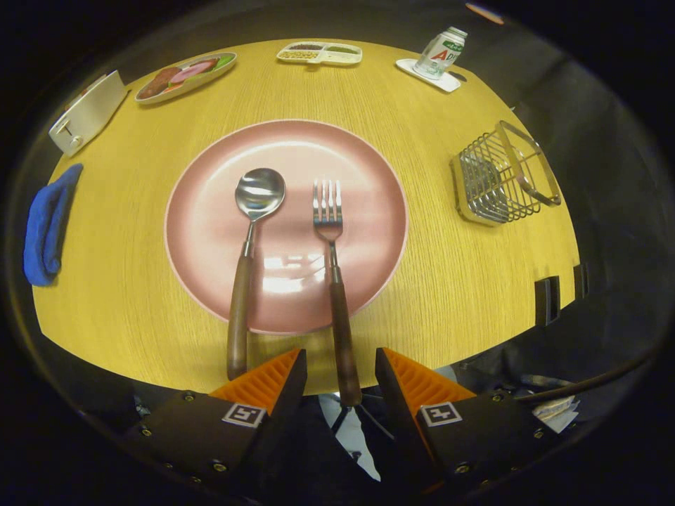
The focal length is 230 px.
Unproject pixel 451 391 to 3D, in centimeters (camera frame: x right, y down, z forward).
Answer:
(5.2, 7.3, 7.8)

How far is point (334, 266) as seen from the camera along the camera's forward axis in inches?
6.63

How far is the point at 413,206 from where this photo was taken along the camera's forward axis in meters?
0.209

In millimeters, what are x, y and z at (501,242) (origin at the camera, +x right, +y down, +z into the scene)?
(194, -17, 223)

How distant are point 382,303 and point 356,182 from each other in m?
0.121

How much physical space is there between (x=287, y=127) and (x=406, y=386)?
0.236m

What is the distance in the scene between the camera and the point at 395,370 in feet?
0.354

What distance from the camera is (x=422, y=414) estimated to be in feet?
0.195

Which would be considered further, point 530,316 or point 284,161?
point 530,316

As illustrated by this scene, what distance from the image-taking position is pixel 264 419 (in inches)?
2.38

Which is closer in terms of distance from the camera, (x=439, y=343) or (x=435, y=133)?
(x=439, y=343)

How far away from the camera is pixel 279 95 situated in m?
0.217

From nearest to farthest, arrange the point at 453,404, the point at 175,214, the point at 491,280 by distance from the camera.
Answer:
the point at 453,404
the point at 175,214
the point at 491,280

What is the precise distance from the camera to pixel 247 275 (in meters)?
0.148

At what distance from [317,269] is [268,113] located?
8.20 inches

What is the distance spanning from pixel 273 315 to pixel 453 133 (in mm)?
335

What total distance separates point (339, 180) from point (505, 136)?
160 millimetres

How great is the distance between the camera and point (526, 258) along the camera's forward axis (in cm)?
22.8

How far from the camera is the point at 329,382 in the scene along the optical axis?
0.534ft

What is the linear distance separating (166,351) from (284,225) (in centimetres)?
16.7

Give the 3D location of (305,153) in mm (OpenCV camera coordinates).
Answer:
(-29, -102, 188)

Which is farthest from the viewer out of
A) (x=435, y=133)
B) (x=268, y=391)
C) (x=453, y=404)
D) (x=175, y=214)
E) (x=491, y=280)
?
(x=435, y=133)

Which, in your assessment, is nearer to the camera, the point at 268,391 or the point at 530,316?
the point at 268,391
